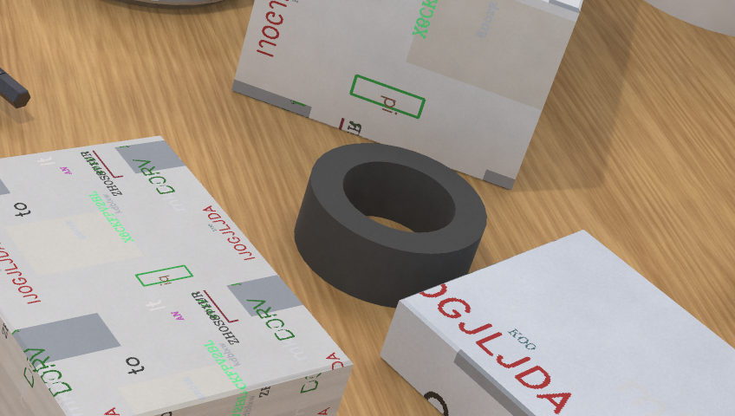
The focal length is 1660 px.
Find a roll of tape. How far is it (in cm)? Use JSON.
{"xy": [399, 198], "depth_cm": 47.1}
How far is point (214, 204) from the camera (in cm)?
40.9
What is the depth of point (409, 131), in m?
0.501
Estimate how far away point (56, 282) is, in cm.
36.9
